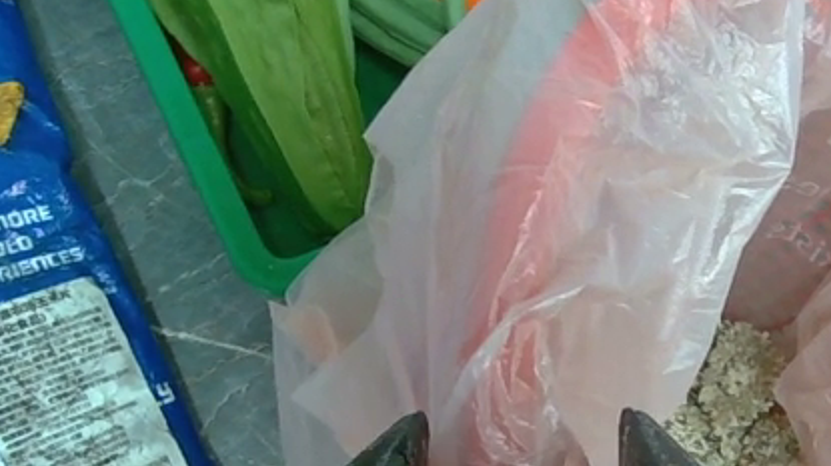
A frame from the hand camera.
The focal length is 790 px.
Does hugging the left side of the frame give less or more clearance from the green crate at pixel (277, 229) than hugging the right side?
Less.
Would the left arm have the shorter reach to the blue crisp packet at pixel (43, 451), if arms stood at the photo's left and right edges?
Yes.
